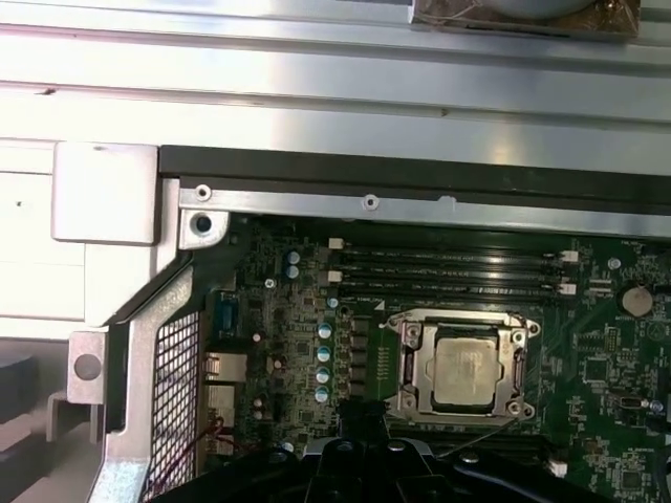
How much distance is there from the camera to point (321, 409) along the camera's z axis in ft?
0.900

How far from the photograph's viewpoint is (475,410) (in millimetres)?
271

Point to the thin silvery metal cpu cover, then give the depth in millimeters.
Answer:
(460, 319), 272 millimeters

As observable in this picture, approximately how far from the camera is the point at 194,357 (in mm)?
231

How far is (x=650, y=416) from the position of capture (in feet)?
0.910

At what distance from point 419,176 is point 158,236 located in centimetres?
8.0

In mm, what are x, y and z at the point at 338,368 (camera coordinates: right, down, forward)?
(3, 74, 273)

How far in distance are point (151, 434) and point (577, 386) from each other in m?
0.265

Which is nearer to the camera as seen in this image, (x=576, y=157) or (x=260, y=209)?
(x=260, y=209)

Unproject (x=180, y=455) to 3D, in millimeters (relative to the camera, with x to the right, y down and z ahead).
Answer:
(-79, 104, 215)

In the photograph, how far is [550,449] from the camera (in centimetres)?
26.5

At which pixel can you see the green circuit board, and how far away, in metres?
(597, 367), 0.277 metres

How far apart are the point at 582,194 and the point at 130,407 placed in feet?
0.521

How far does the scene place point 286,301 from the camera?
0.896ft

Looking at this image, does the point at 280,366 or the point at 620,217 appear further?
the point at 280,366

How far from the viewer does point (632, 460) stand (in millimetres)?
279

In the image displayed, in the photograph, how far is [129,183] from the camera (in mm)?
121

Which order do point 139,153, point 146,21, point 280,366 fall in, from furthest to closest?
point 146,21 > point 280,366 > point 139,153

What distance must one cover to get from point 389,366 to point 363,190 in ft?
0.586
